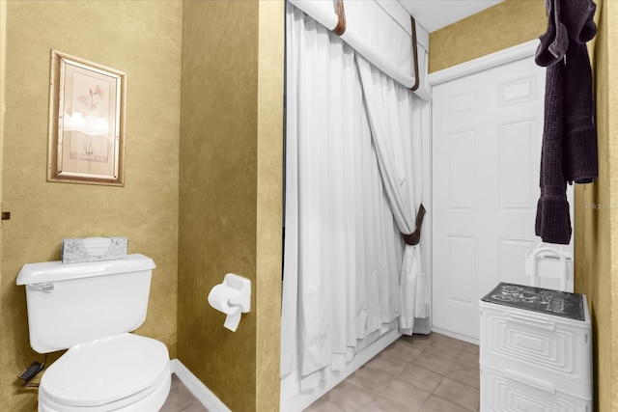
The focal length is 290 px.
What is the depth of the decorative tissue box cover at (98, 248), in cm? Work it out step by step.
Endpoints: (61, 251), (127, 248)
Real size ~ 33.6 cm
Apparent size = sqrt((127 - 61)**2 + (251 - 248)**2) = 66 px
Depth = focal length * real size / apparent size = 290 * 33.6 / 66 = 147.6 cm
